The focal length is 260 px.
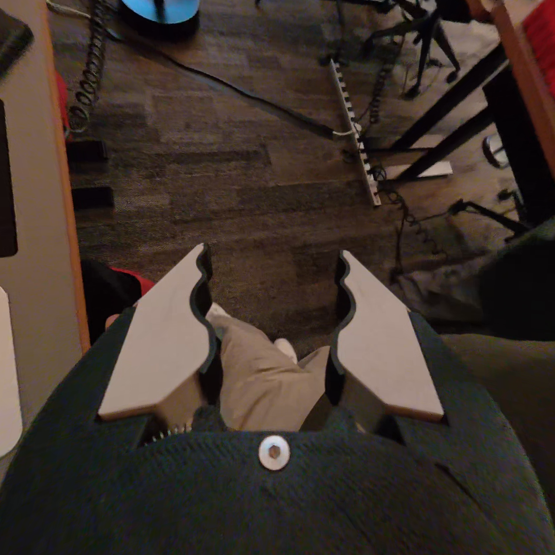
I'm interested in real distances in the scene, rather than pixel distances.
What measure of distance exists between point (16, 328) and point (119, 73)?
136.1cm

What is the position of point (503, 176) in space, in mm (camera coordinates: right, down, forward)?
(1509, -679, 1742)

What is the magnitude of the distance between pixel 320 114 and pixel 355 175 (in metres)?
0.397

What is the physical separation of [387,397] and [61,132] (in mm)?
605

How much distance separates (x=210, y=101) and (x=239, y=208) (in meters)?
0.573

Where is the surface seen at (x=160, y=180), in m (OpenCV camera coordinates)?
(-0.522, -0.431, 1.164)

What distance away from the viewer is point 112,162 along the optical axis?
112.5cm

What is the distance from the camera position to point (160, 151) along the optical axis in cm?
118.6

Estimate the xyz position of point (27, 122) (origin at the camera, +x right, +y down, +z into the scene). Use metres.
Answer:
(-0.401, -0.249, 0.419)

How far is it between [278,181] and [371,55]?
3.670 ft

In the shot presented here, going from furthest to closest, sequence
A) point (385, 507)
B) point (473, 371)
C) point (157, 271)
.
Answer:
point (157, 271), point (473, 371), point (385, 507)

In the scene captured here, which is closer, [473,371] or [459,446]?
[459,446]

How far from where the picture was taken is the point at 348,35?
5.270 ft

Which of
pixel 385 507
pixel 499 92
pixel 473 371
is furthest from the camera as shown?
pixel 499 92

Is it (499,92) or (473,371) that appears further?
(499,92)

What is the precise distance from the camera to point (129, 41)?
1241 millimetres

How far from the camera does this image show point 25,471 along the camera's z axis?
0.052 meters

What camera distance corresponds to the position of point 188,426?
6.8 centimetres

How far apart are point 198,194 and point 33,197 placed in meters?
0.835

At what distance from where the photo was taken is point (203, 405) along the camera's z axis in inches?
2.77

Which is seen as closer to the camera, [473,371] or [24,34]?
[473,371]

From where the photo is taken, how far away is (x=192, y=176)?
3.953 feet

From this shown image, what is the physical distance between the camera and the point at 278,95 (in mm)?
1407
